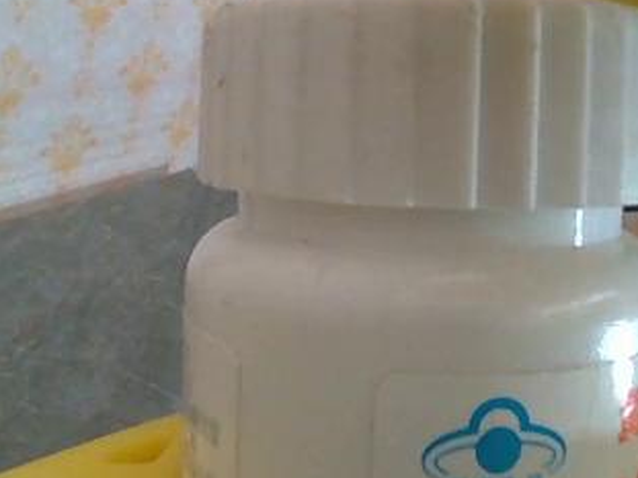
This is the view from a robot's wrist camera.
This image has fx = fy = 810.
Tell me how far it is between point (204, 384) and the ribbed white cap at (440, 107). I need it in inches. The segment joining point (204, 384) and the ribbed white cap at (440, 107) has a length of 1.1in.
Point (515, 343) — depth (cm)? Point (515, 343) is at a depth of 5.5cm.
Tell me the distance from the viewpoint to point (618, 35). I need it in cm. The camera is separated from point (618, 35) by 5.7cm.
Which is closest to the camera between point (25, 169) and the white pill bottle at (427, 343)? Weighing point (25, 169) against the white pill bottle at (427, 343) for camera distance, the nearer is the white pill bottle at (427, 343).
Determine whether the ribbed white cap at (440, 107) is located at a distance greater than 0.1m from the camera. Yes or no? no
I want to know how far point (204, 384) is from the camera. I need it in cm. The distance from the camera to point (204, 384) is 6.5cm.
